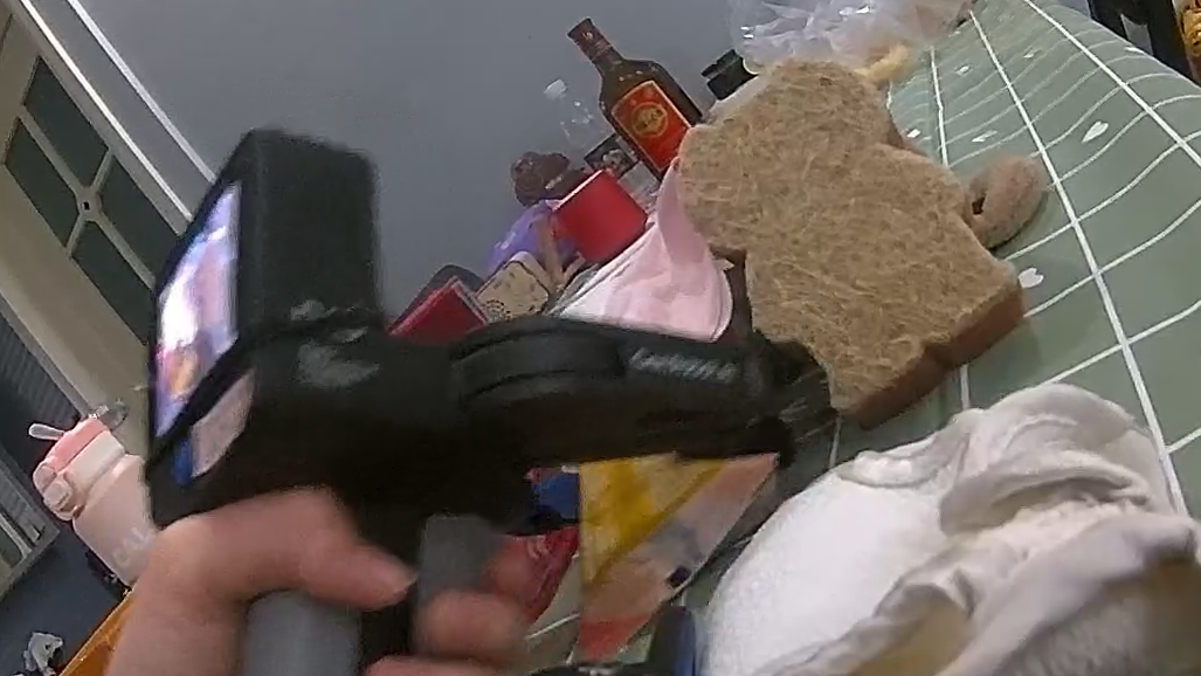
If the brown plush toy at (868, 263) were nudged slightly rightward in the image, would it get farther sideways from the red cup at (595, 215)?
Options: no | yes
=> yes
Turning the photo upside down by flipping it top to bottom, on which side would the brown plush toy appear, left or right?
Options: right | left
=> right
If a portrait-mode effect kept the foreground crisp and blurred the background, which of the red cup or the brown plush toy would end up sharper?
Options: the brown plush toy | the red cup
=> the brown plush toy
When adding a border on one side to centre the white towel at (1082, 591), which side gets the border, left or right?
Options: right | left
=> right
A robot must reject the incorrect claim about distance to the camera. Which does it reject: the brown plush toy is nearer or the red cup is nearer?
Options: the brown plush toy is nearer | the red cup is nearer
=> the red cup is nearer
